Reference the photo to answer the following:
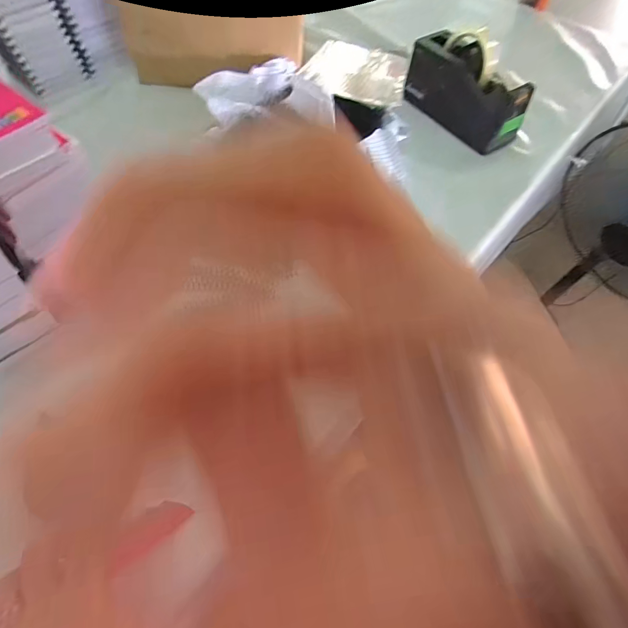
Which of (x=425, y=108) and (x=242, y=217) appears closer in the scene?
(x=242, y=217)

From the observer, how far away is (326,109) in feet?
1.542

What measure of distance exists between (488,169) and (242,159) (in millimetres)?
395

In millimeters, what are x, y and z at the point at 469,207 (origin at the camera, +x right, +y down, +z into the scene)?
(271, -185, 642)

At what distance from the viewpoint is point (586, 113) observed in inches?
26.20

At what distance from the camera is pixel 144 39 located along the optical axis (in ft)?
1.885

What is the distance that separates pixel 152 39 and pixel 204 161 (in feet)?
0.883

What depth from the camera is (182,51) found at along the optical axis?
0.592 metres

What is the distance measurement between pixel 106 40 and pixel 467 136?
24.20 inches

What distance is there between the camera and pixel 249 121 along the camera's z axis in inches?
18.86

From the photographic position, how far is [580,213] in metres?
0.866

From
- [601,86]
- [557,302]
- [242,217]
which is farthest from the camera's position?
[557,302]

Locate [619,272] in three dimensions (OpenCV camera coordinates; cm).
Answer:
(71.8, -9.7, 86.8)

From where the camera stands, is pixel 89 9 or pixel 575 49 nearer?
pixel 89 9

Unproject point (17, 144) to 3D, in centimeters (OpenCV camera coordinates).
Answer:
(-22.3, -12.8, 27.8)

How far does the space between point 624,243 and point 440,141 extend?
1.396 ft

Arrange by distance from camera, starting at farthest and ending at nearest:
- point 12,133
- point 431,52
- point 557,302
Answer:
1. point 557,302
2. point 431,52
3. point 12,133

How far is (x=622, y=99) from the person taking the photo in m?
0.783

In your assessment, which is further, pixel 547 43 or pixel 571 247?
pixel 571 247

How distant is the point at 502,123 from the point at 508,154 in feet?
0.159

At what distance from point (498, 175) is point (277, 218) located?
0.368 meters

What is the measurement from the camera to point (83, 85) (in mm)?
629

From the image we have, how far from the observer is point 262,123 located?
0.482 metres
